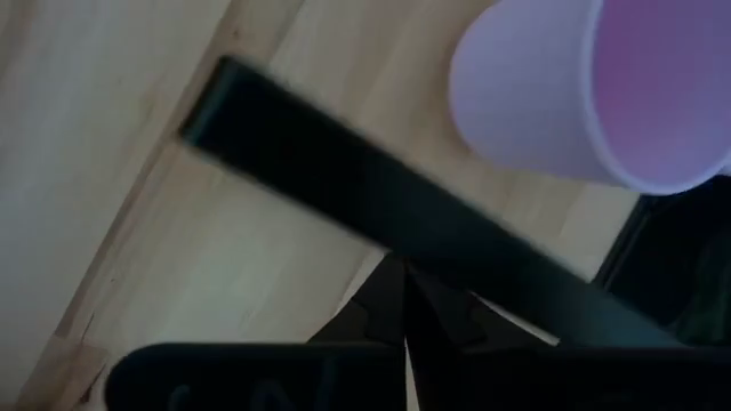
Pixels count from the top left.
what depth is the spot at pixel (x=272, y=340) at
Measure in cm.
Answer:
23.8
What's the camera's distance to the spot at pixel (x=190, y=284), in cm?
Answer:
21.6
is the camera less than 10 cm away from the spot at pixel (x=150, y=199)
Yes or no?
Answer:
no
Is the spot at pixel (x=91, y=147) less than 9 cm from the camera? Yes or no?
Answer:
no
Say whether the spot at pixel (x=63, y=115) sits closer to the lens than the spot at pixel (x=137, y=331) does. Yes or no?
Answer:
yes
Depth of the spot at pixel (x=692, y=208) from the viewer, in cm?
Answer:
33.8
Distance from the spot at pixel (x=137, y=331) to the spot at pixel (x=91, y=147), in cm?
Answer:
10.5
